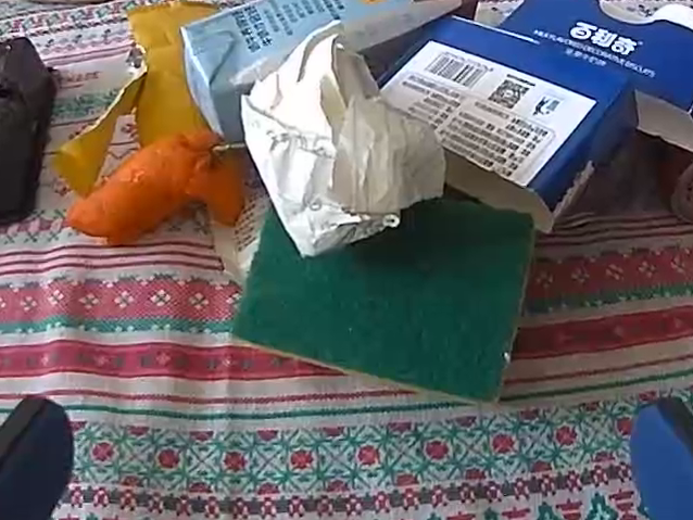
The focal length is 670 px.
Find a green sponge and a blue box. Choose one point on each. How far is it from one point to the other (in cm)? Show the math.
Green sponge: pixel (417, 304), depth ~ 19.8 cm
Blue box: pixel (526, 118), depth ~ 21.3 cm
Offset across the image ~ 6.9 cm
Depth offset = 21.3 - 19.8 = 1.5 cm
Straight-line distance = sqrt(offset across the image**2 + depth offset**2) = sqrt(6.9**2 + 1.5**2) = 7.1 cm
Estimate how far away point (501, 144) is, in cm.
21.0
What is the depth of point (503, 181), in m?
0.201
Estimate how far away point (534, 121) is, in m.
0.210
